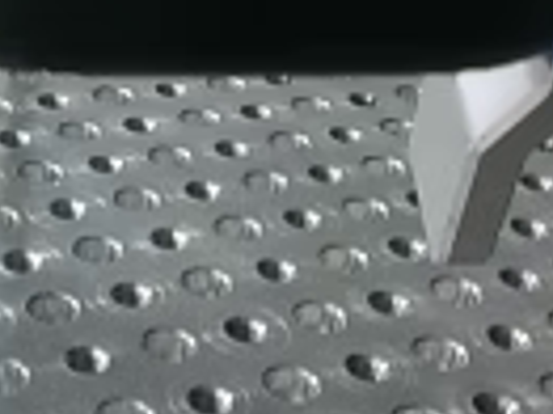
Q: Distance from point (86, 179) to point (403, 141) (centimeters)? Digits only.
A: 7.4
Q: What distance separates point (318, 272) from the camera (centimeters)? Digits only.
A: 22.9
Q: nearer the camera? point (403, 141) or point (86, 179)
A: point (86, 179)
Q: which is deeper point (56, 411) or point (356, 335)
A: point (356, 335)
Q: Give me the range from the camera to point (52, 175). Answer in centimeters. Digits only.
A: 24.5
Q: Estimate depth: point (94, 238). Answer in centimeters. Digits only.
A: 22.7
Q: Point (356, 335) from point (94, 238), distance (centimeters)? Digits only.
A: 4.9
